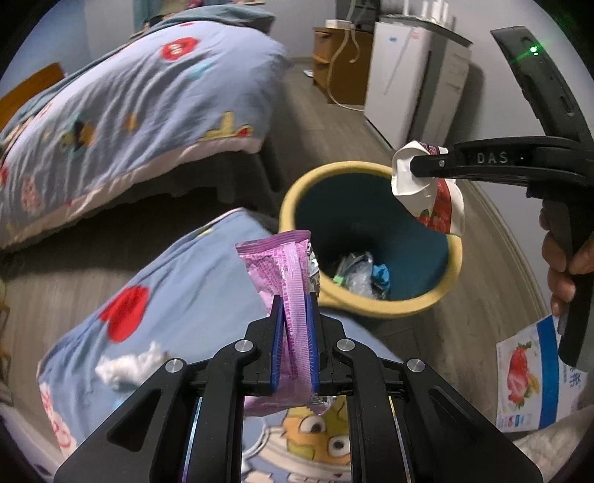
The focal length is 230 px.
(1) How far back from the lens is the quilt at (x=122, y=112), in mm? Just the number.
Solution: 295
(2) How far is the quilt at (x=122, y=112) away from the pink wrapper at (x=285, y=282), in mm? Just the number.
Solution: 478
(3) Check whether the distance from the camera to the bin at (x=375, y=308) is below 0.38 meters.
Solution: Yes
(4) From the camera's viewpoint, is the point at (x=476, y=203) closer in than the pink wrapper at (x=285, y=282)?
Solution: No
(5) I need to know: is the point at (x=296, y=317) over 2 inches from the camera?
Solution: Yes
